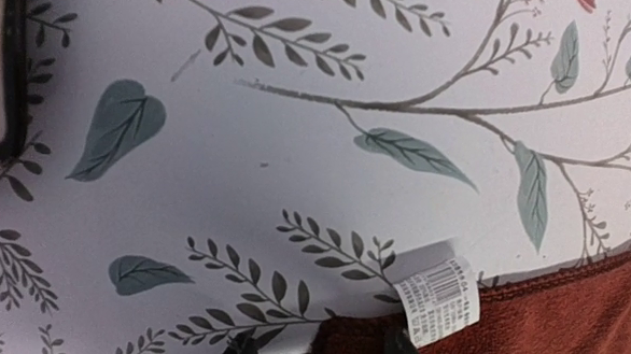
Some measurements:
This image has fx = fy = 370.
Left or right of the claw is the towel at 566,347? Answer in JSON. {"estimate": "right"}
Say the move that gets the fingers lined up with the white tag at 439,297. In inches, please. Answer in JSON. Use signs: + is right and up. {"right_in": 1.3, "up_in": 0.4}
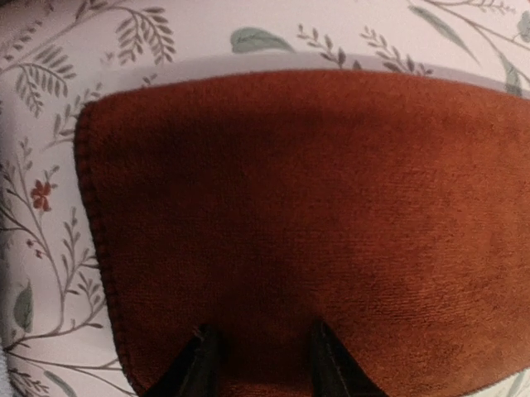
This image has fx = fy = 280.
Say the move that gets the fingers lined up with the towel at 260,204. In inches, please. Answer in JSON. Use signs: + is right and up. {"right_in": 0.0, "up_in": 1.9}
